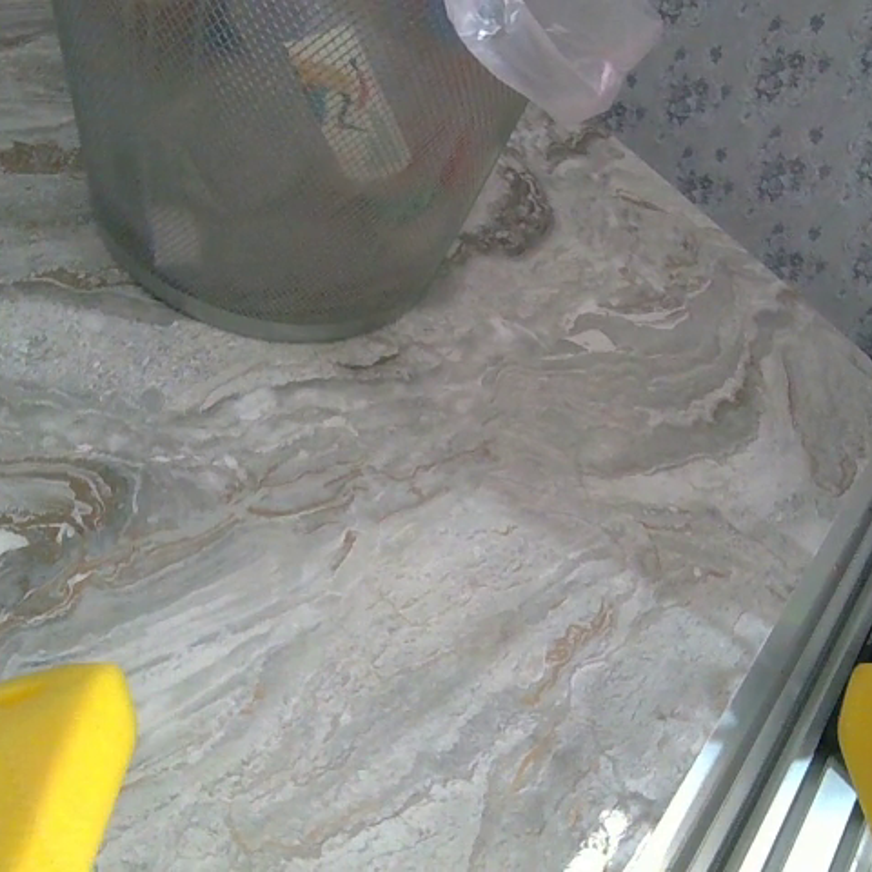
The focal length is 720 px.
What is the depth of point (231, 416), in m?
0.366
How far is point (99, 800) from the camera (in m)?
0.087
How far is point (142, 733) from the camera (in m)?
0.279
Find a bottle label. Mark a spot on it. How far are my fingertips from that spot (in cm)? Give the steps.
Where the fingertips would meet: at (485, 705), depth ≈ 9.3 cm
Bottle label: at (349, 100), depth ≈ 28.5 cm
Ahead = object depth - fingertip depth = 28.5 - 9.3 = 19.2 cm
Right of the fingertips ≈ -5.2 cm
Down from the fingertips ≈ -17.0 cm
Total distance = √(ahead² + right² + down²) = √(19.2² + (-5.2)² + (-17.0)²) = 26.2 cm
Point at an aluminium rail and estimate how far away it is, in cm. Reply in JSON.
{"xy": [803, 700], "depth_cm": 40.0}
